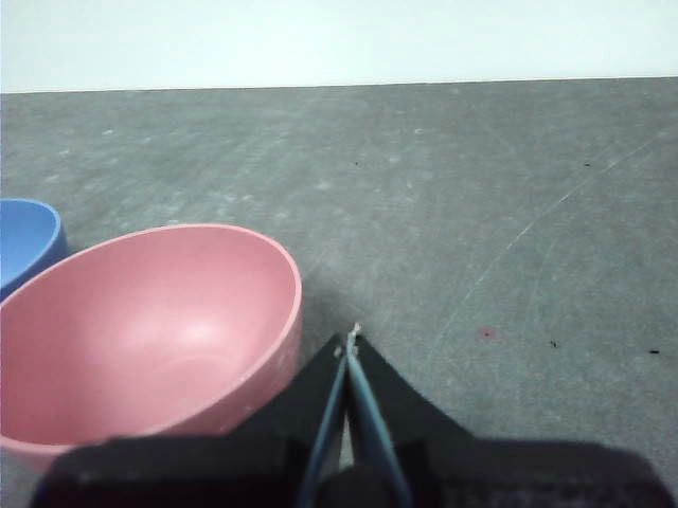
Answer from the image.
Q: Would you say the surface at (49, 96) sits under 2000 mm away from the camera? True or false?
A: true
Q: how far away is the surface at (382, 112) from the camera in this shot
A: 637 mm
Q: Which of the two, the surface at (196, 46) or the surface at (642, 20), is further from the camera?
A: the surface at (196, 46)
